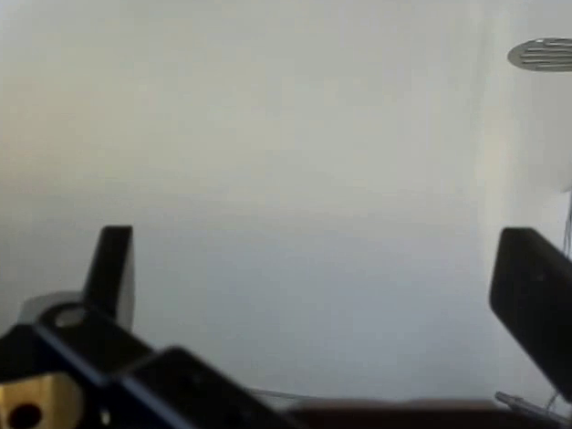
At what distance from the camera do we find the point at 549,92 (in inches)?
33.48

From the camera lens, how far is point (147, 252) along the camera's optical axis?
778mm

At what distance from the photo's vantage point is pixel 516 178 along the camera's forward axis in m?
0.827

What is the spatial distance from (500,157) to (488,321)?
0.191 metres

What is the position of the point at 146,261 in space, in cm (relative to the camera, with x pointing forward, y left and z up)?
(77.7, 16.4, -5.6)

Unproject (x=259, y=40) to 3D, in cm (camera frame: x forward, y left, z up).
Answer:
(83.4, 3.4, 21.8)

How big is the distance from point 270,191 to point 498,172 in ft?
0.870

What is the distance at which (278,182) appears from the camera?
0.805 m

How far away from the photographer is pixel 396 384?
0.774 meters

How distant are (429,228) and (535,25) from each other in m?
0.292

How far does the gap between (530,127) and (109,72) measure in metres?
0.511

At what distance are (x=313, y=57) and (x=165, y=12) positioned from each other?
197 millimetres

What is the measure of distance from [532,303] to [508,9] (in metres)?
0.794

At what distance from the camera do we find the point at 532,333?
15.6cm

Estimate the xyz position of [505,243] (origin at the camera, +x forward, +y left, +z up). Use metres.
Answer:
(0.166, -0.050, -0.006)

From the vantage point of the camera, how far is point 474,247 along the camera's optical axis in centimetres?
80.8

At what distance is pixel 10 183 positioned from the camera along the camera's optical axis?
30.62 inches

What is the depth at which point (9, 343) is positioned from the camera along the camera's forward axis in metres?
0.112
